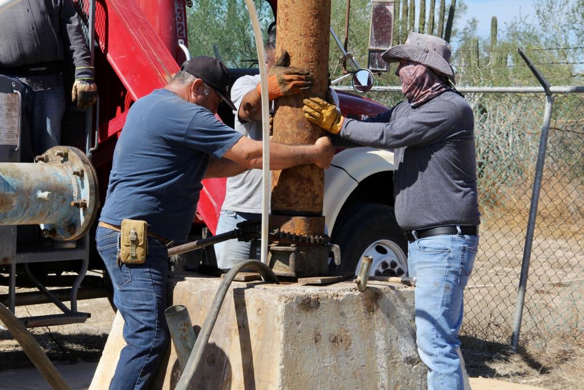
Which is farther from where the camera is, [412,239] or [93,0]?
[93,0]

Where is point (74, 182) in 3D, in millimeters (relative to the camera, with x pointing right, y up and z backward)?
(-851, 49, -2955)

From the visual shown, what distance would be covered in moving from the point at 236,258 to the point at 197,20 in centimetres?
484

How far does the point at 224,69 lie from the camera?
360 centimetres

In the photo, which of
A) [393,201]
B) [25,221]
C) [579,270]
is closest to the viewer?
[25,221]

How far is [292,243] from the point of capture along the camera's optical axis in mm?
3521

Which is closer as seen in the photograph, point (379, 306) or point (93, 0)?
point (379, 306)

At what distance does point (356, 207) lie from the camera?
19.1 ft

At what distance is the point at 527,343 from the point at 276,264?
3792mm

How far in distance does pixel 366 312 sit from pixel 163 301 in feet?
3.00

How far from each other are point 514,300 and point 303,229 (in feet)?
19.2

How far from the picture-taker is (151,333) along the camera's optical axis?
331 cm

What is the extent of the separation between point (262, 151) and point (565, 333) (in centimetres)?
445

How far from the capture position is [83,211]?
293 centimetres

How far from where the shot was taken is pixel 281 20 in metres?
3.57

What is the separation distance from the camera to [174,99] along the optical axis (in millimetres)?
3443

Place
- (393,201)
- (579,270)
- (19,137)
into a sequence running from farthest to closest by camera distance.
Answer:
(579,270)
(393,201)
(19,137)

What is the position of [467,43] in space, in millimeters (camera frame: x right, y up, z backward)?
(6642, 5746, -28547)

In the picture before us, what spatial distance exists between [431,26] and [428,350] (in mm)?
15856

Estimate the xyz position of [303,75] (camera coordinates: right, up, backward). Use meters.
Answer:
(0.05, 0.55, -3.47)

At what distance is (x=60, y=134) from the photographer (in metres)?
5.04

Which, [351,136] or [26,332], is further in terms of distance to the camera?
[351,136]

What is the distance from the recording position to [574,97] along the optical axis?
1115 cm
